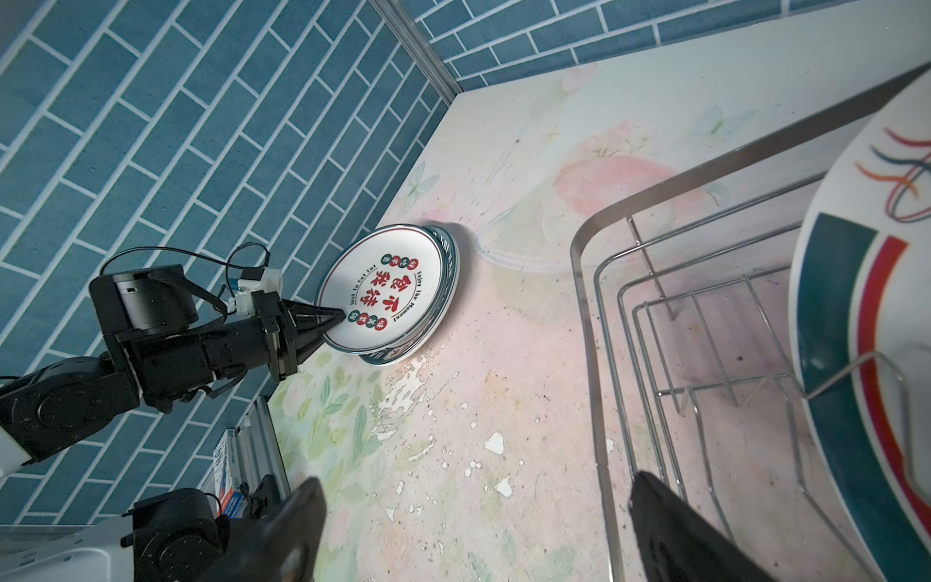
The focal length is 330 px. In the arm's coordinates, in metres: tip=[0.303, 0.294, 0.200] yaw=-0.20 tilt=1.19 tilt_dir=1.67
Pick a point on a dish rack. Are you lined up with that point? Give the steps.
Dish rack: at (667, 398)
Spot straight below the gripper: (636, 526)
Offset right in the image ≈ 0.043 m
Offset up in the image ≈ 0.071 m
Image right, in the arm's axes = (cos(yaw), sin(yaw)) = (cos(-0.20), sin(-0.20)) = (0.980, -0.199)
Image up, in the arm's axes = (-sin(yaw), cos(yaw)) = (0.199, 0.980)
Move = offset right × image right + offset up × image up = 0.043 × (0.980, -0.199) + 0.071 × (0.199, 0.980) = (0.056, 0.061) m
Target = tip + move = (0.303, 0.294) + (0.056, 0.061) = (0.359, 0.355) m
Length of the move = √(0.056² + 0.061²) = 0.083 m
Lined up (within 0.02 m)? 0.083 ≥ 0.02, so no
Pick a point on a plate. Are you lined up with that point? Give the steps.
Plate: at (383, 282)
Spot straight below the gripper: (636, 526)
Offset right in the image ≈ -0.254 m
Offset up in the image ≈ 0.285 m
Image right, in the arm's axes = (cos(yaw), sin(yaw)) = (cos(-0.20), sin(-0.20)) = (0.980, -0.199)
Image up, in the arm's axes = (-sin(yaw), cos(yaw)) = (0.199, 0.980)
Move = offset right × image right + offset up × image up = -0.254 × (0.980, -0.199) + 0.285 × (0.199, 0.980) = (-0.192, 0.330) m
Target = tip + move = (0.303, 0.294) + (-0.192, 0.330) = (0.111, 0.624) m
Length of the move = √((-0.192)² + 0.330²) = 0.382 m
Lined up (within 0.02 m)? 0.382 ≥ 0.02, so no
